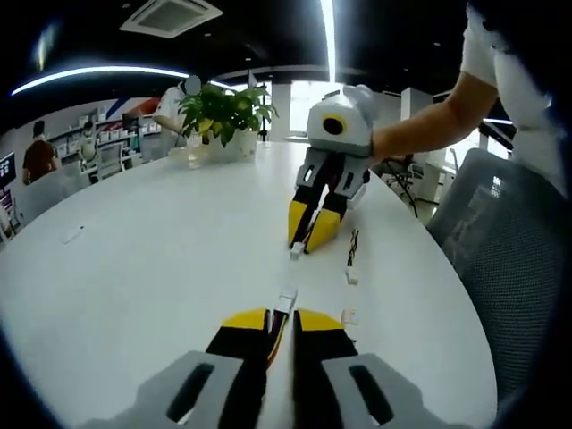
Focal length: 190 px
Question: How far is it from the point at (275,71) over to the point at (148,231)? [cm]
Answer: 608.0 cm.

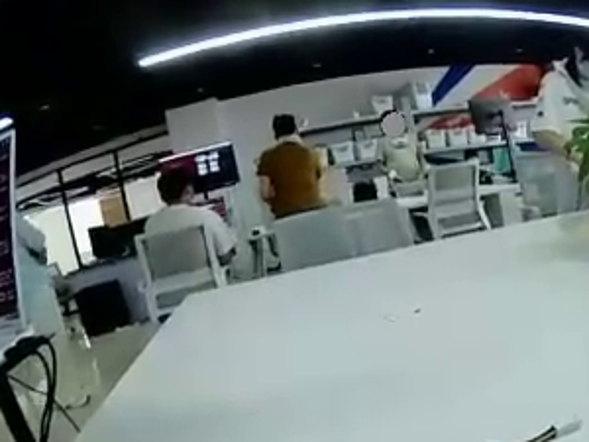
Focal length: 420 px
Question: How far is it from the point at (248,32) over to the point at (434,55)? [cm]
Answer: 284.9 cm.

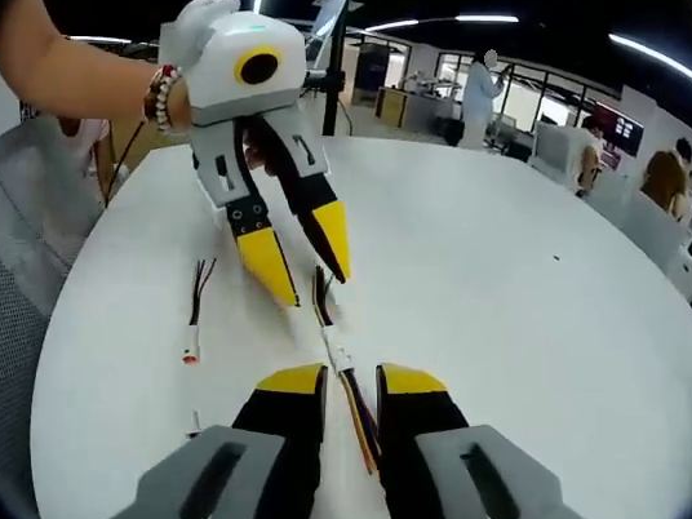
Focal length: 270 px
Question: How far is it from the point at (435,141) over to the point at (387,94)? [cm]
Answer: 138.1 cm.

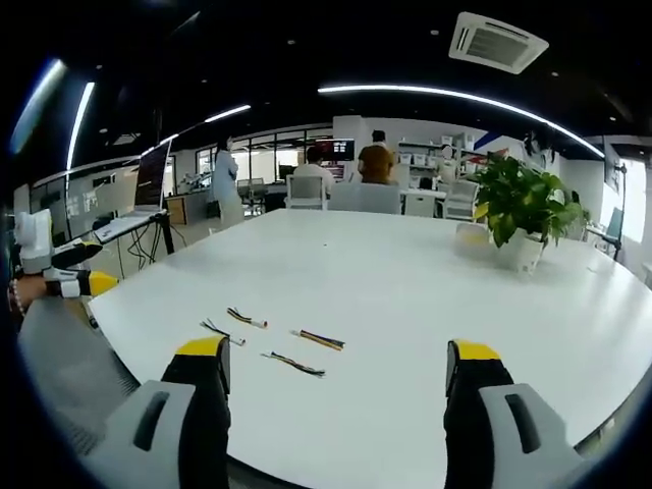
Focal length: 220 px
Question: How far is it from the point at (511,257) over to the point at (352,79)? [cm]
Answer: 420.3 cm.

